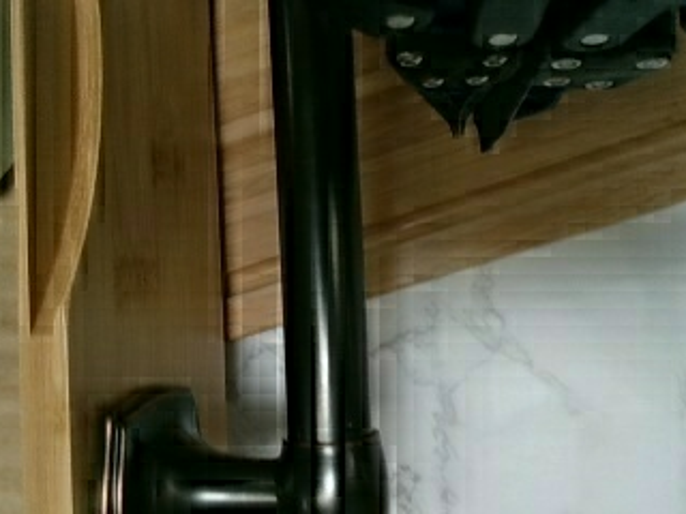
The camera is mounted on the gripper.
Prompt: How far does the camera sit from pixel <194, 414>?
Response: 19.1 cm

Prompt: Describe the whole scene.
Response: A glossy black bar runs up and down the middle of the view, joined near the bottom to a mount on a light brown wooden surface at the left. Behind it are a wooden panel and a white surface with grey marble-like veins. Dark gripper fingers dotted with shiny round studs reach in from the top right.

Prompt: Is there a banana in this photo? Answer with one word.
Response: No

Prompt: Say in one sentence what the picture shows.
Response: The picture shows a close view of a shiny black bar handle in front of light brown wood and a white marbled surface, with a dark studded gripper at the top.

